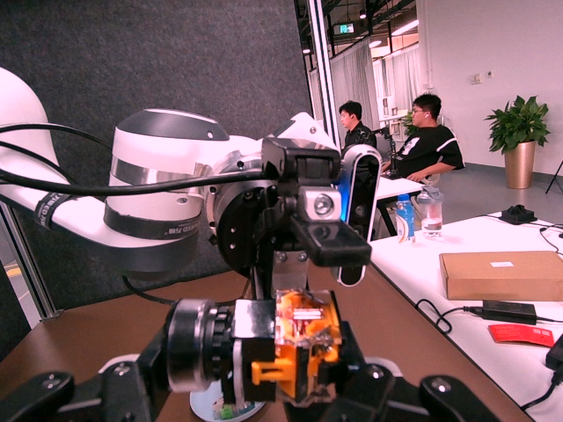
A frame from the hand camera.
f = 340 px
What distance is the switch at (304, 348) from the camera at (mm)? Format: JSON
{"answer_mm": 117}

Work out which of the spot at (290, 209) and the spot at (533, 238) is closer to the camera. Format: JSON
{"answer": "spot at (290, 209)"}

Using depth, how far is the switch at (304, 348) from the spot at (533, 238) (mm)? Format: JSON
{"answer_mm": 1356}

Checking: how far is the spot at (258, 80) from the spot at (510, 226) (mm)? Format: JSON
{"answer_mm": 1099}

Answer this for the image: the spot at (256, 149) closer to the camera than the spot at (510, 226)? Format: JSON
{"answer": true}

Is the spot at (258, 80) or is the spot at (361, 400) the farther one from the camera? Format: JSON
{"answer": "spot at (258, 80)"}

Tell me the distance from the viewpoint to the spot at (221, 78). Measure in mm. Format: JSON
{"answer_mm": 1224}

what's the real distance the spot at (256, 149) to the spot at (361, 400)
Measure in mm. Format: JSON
{"answer_mm": 203}

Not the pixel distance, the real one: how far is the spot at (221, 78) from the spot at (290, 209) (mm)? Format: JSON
{"answer_mm": 1188}

